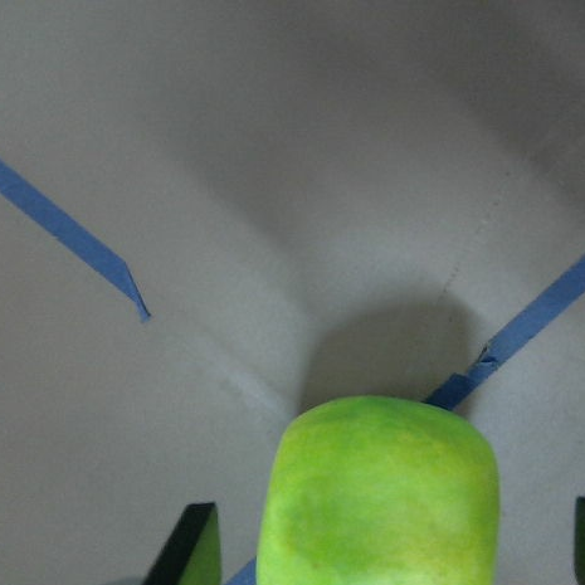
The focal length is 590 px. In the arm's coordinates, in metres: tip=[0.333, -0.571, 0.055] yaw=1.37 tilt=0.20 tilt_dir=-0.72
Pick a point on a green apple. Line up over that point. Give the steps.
Green apple: at (381, 512)
Going straight down, the gripper lands at: (392, 512)
Error right in the image ≈ -0.004 m
Error up in the image ≈ 0.002 m
Image right, in the arm's axes = (cos(yaw), sin(yaw)) = (cos(1.37), sin(1.37)) = (0.199, 0.980)
Image up, in the arm's axes = (-sin(yaw), cos(yaw)) = (-0.980, 0.199)
Move = error right × image right + error up × image up = -0.004 × (0.199, 0.980) + 0.002 × (-0.980, 0.199) = (-0.003, -0.004) m
Goal = tip + move = (0.333, -0.571) + (-0.003, -0.004) = (0.330, -0.575) m
Length of the move = √((-0.003)² + (-0.004)²) = 0.005 m
Already lined up (within 0.02 m)? 0.005 < 0.02, so yes
